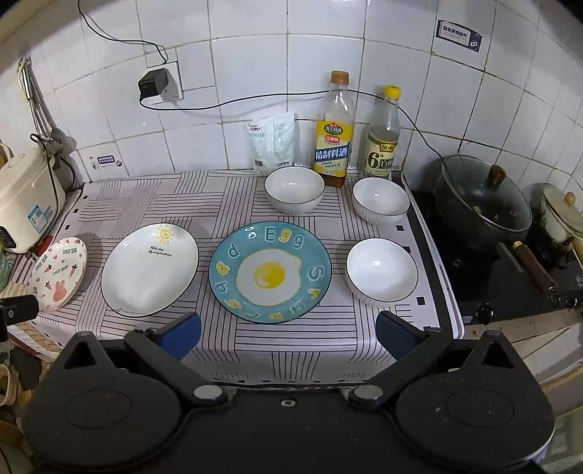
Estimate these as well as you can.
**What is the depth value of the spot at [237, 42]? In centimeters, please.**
40.7 cm

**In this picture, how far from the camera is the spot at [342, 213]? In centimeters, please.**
55.9 cm

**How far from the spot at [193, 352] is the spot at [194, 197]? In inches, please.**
13.9 in

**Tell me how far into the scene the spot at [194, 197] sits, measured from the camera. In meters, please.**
0.591 m

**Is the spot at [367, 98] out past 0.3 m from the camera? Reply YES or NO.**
YES

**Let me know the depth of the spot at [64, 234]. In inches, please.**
20.6 in

